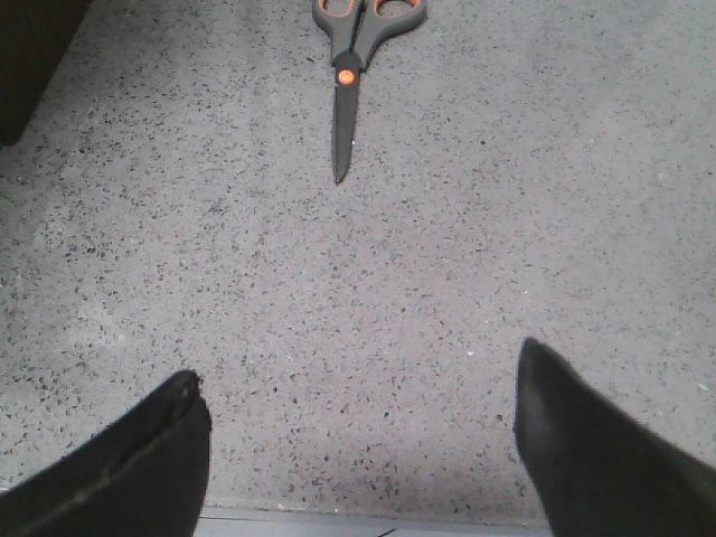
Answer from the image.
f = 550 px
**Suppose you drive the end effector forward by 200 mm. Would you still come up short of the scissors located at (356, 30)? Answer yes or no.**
Yes.

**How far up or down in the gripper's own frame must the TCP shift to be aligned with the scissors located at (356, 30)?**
Up: 82 mm.

